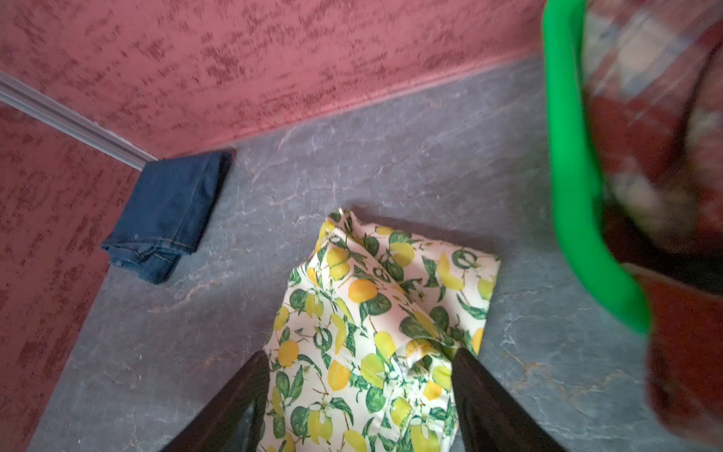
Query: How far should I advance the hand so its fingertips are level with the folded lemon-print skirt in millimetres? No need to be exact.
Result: Roughly 77 millimetres.
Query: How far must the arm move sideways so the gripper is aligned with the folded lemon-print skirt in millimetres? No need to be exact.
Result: Right: 16 millimetres.
